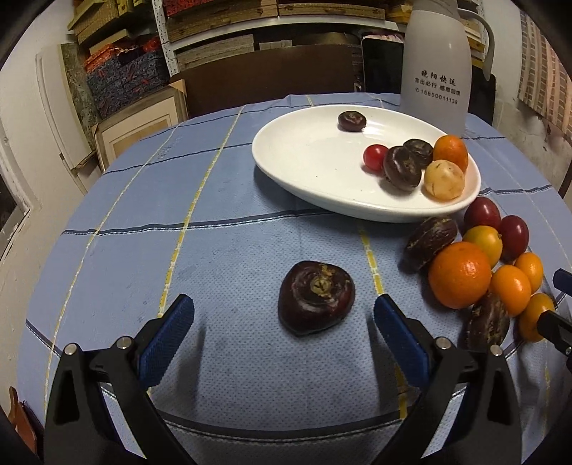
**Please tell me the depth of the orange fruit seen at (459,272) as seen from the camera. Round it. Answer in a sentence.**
Relative to the camera, the orange fruit seen at (459,272) sits at a depth of 0.09 m.

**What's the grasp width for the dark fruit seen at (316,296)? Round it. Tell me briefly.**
The dark fruit seen at (316,296) is roughly 0.04 m across.

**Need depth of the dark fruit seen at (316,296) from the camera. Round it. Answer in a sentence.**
Seen from the camera, the dark fruit seen at (316,296) lies at a depth of 0.11 m.

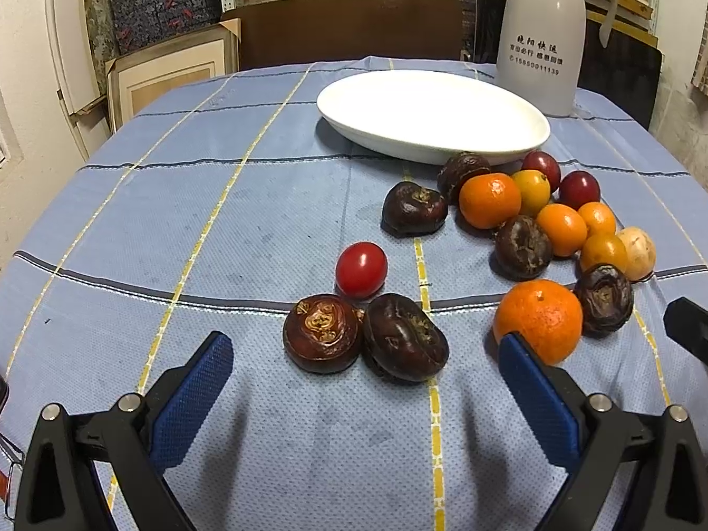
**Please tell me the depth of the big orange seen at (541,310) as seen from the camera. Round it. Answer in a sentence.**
Relative to the camera, the big orange seen at (541,310) sits at a depth of 0.13 m.

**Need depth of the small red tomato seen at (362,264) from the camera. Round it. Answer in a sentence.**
Seen from the camera, the small red tomato seen at (362,264) lies at a depth of 0.17 m.

